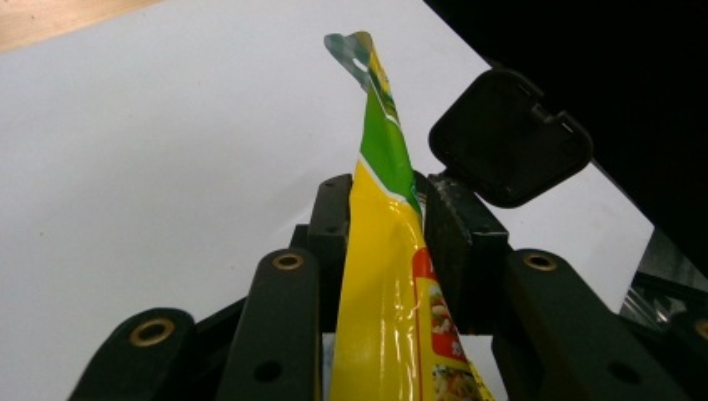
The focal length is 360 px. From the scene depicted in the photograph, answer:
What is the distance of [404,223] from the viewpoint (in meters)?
0.094

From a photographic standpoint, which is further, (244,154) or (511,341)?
(244,154)

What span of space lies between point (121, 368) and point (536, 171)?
0.207m

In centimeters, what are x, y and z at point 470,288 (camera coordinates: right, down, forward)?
(2.6, 1.9, 8.1)

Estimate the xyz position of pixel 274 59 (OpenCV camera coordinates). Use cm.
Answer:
(-7.4, -13.2, 33.8)

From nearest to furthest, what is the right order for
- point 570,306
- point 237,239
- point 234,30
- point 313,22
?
point 570,306 < point 237,239 < point 234,30 < point 313,22

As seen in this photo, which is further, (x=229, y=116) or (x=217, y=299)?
(x=229, y=116)

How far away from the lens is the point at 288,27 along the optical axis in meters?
0.358

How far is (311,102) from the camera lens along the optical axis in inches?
13.07

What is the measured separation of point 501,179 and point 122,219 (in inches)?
9.80

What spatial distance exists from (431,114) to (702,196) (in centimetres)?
111.8

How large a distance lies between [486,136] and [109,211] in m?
0.248

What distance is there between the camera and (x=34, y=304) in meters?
0.212

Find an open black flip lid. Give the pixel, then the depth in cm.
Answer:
(510, 139), 20.0 cm

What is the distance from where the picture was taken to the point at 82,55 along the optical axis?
0.918ft

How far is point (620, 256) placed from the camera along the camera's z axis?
37.9cm

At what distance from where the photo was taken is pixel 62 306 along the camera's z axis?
216mm

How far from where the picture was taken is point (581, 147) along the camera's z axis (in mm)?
182
